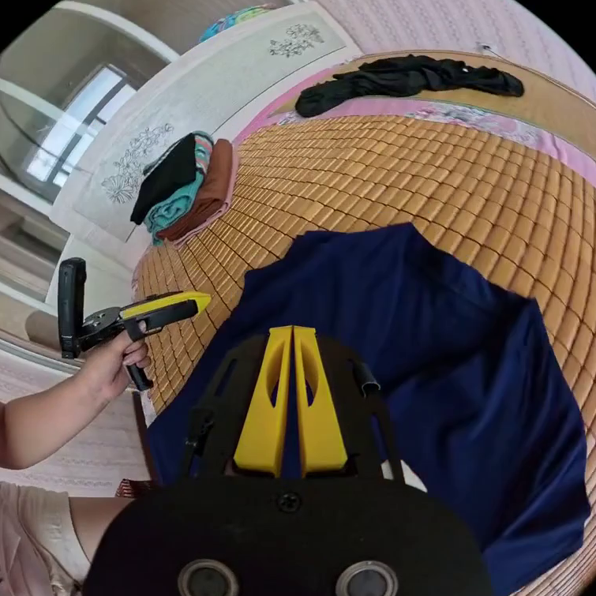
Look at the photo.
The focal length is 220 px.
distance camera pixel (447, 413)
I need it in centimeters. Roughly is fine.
Estimated at 16 cm.
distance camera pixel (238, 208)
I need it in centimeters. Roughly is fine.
Estimated at 56 cm.
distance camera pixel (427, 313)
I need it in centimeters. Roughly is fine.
Estimated at 21 cm.
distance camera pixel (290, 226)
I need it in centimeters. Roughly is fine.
Estimated at 40 cm.
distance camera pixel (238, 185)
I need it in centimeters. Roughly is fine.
Estimated at 66 cm.
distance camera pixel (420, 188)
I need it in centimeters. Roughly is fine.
Estimated at 30 cm.
